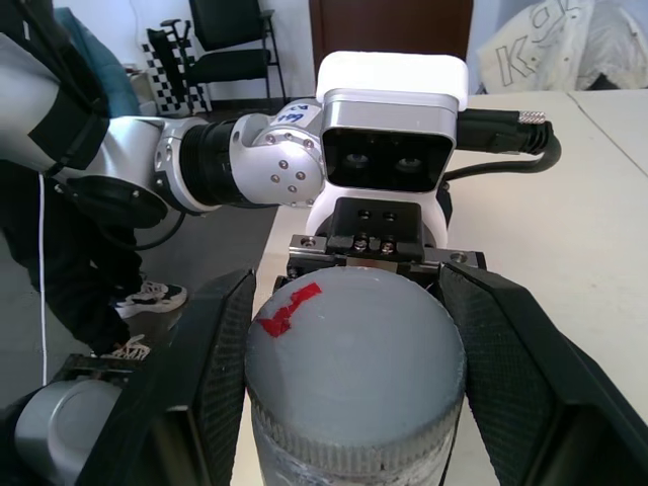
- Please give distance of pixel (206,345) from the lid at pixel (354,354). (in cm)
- 3.0 cm
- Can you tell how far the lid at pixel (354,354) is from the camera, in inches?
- 3.2 in
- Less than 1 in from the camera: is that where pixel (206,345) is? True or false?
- False
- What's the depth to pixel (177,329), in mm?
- 71 mm
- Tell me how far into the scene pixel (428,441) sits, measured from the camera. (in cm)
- 7.2 cm
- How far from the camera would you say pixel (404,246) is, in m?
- 0.139 m
